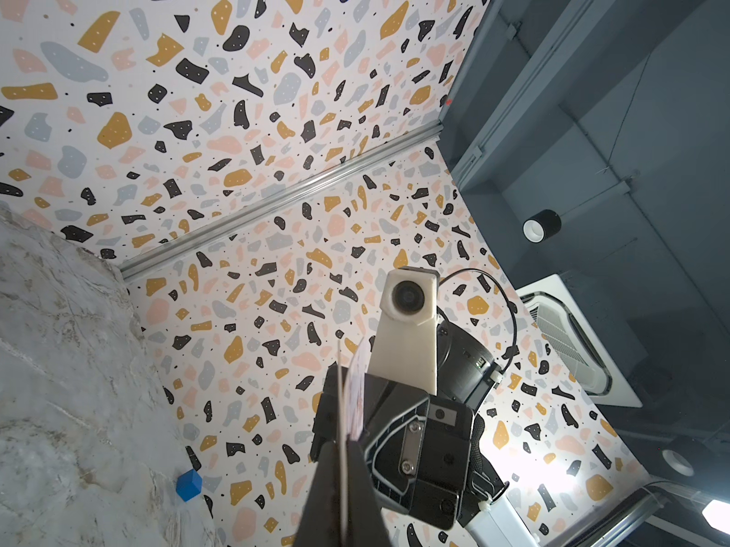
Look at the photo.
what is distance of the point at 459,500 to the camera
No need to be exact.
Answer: The point at 459,500 sits about 19 centimetres away.
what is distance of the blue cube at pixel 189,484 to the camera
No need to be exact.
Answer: The blue cube at pixel 189,484 sits about 50 centimetres away.
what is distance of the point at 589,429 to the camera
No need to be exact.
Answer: The point at 589,429 sits about 84 centimetres away.
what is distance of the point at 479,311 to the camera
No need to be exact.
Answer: The point at 479,311 sits about 90 centimetres away.
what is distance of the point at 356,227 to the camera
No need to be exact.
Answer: The point at 356,227 sits about 88 centimetres away.
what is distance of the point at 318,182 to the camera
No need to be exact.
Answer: The point at 318,182 sits about 84 centimetres away.
